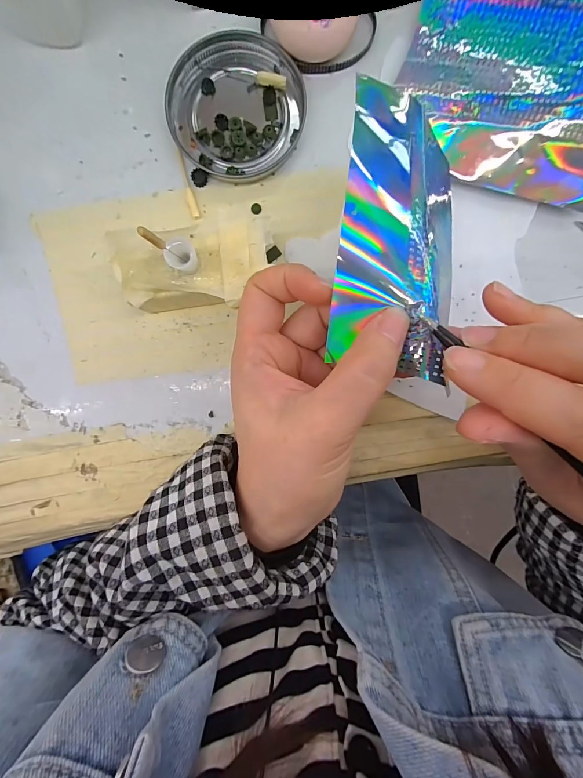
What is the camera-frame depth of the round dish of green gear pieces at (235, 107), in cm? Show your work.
Opposite edges: (235, 28), (235, 183)
Real size across the line of sight: about 9.1 cm
Size in the image = 183 - 28 = 155 px
Focal length: about 330 px
Depth = focal length * real size / size in the image = 330 * 9.1 / 155 = 19.4 cm
